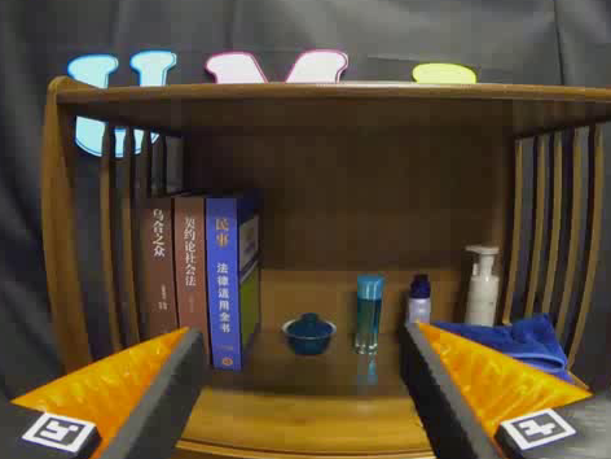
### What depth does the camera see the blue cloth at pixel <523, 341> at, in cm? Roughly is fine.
44 centimetres

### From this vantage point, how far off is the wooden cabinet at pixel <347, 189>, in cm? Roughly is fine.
65 centimetres

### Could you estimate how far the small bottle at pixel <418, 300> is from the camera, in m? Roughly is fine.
0.56 metres

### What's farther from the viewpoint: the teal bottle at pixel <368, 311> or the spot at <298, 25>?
the spot at <298, 25>

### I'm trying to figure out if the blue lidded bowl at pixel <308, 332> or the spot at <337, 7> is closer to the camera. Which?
the blue lidded bowl at pixel <308, 332>

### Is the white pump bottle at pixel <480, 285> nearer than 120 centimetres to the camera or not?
yes

